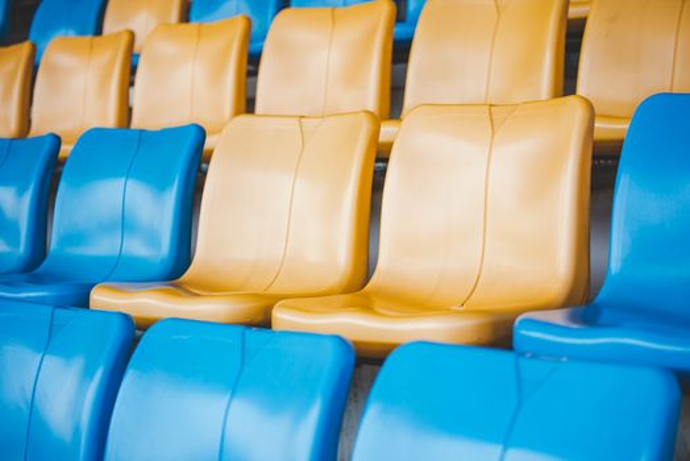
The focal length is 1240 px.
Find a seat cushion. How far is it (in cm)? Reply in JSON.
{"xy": [391, 320], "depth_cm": 186.2}
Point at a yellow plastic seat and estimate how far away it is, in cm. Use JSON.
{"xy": [470, 228], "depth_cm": 213.0}
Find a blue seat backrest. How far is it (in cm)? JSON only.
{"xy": [125, 206], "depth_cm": 253.8}
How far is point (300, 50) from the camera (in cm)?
277.8
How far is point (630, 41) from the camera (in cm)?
243.7
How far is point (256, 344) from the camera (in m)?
1.61
